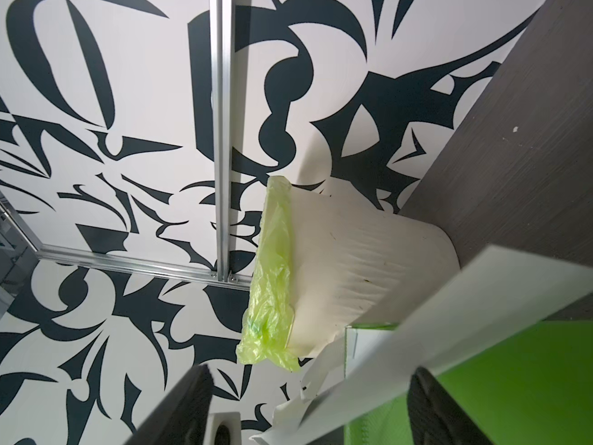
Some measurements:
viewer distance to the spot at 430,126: 53 centimetres
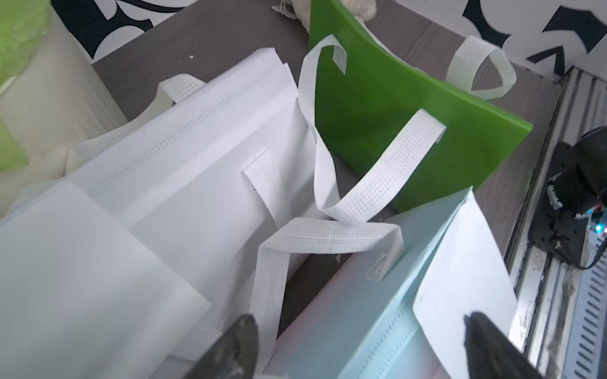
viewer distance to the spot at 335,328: 20 centimetres
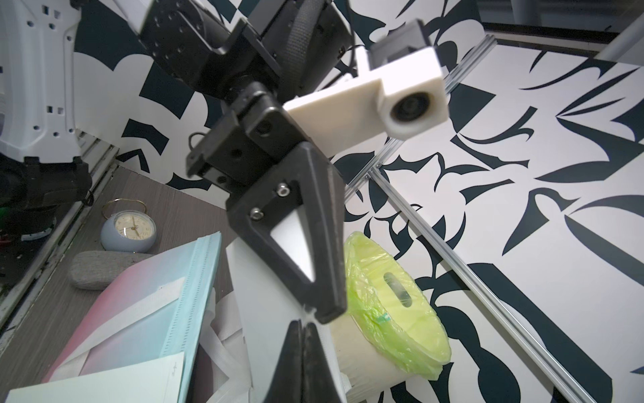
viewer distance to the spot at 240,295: 13 centimetres
